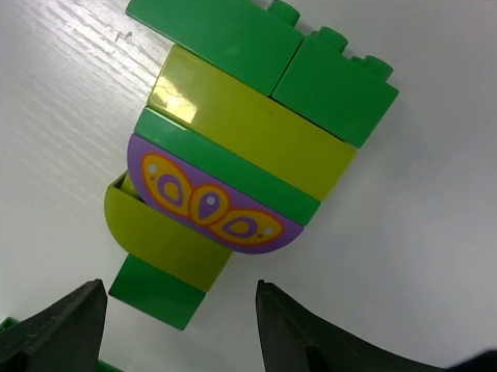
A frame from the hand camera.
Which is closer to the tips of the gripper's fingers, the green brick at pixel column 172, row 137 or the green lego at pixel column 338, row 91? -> the green brick
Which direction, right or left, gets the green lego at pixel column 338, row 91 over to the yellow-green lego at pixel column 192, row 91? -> left
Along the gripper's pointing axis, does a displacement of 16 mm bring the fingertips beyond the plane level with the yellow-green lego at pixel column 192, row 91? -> no
